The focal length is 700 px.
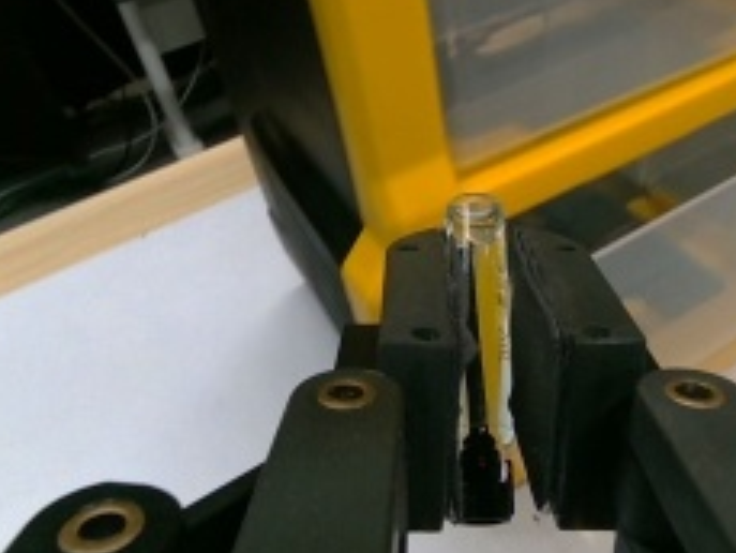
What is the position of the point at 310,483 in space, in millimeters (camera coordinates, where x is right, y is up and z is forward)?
(-5, -18, 63)

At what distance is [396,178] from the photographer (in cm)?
13.6

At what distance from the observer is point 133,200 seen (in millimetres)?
444

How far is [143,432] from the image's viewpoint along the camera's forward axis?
0.918 feet

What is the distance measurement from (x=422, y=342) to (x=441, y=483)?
1.9 cm

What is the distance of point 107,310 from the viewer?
34.1 cm

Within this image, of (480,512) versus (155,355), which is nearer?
(480,512)

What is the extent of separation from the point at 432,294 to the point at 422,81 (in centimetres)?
5.2

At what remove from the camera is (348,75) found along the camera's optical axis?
124 mm

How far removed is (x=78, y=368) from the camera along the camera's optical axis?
315 mm

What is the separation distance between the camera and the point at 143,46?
1507 mm

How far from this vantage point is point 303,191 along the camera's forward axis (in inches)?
7.42

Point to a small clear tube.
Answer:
(483, 303)

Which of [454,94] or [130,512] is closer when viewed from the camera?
[130,512]

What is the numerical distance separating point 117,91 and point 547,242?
1863 millimetres

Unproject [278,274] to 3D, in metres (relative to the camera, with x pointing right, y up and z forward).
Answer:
(-0.042, 0.001, 0.336)

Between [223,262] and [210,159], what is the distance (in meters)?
0.138

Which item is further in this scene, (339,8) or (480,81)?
(480,81)
